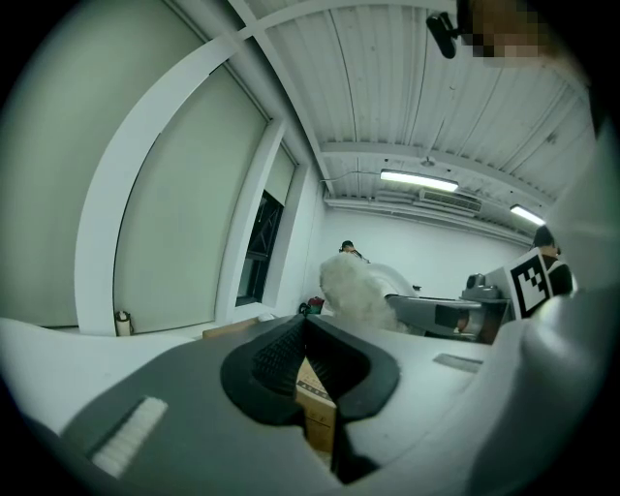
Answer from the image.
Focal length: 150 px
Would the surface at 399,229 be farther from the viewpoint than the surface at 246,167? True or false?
True.
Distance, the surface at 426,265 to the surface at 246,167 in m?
3.76 m.
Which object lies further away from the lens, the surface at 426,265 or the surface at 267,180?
The surface at 426,265.
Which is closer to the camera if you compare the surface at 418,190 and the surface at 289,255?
The surface at 289,255.
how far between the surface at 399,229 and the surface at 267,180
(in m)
2.95 m.
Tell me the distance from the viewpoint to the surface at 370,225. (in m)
3.21 m.
